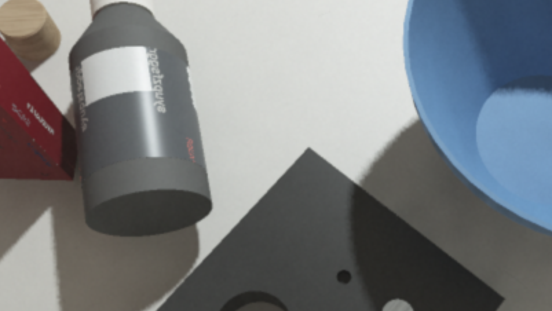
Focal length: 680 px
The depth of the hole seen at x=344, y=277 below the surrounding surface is 0.005 m.
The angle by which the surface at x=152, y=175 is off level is 17°.
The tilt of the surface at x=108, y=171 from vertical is 69°.
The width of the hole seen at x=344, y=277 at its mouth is 0.007 m.
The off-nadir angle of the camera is 25°.
